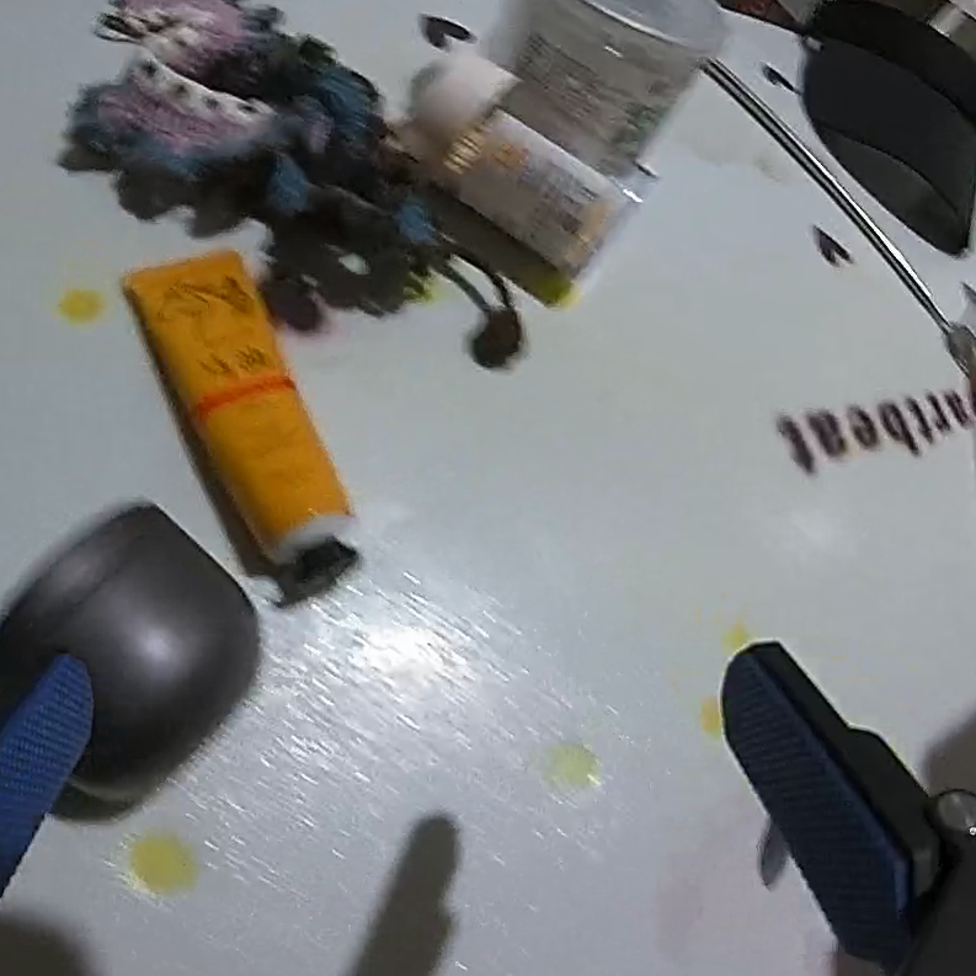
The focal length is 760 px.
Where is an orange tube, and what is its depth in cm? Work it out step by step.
Location: (204, 318)
Opposite edges: (200, 439), (299, 395)
Size in the image = √((299 - 200)² + (439 - 395)²) = 108 px
True size ≈ 2.9 cm
Distance from the camera = focal length · true size / size in the image = 760 · 2.9 / 108 = 20.4 cm
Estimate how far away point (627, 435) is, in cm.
24.2
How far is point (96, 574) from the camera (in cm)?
12.6
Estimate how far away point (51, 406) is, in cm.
19.3
